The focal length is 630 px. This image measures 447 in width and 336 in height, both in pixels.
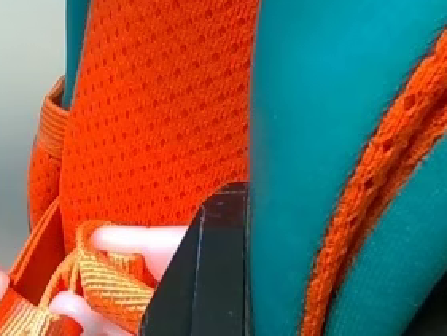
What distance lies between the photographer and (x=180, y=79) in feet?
0.454

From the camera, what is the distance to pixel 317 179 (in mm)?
69

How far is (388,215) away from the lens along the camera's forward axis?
0.067 metres

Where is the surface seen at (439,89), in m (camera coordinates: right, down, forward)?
(0.021, -0.007, 0.059)

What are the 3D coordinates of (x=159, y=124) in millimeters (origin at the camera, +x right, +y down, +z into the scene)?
(-14, -10, 143)

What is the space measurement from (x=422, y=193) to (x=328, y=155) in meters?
0.011

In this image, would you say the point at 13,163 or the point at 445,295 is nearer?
the point at 445,295

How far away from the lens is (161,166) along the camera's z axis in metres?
0.146

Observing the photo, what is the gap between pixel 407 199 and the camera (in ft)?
0.214

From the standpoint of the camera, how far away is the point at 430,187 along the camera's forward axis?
0.209 feet

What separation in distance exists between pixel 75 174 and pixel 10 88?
223mm

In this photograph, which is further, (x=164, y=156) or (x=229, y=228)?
(x=164, y=156)

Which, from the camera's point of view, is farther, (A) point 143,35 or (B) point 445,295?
(A) point 143,35

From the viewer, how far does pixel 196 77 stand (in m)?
0.137

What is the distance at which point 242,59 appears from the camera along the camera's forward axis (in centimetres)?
13.2

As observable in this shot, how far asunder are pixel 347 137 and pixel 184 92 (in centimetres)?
7.8

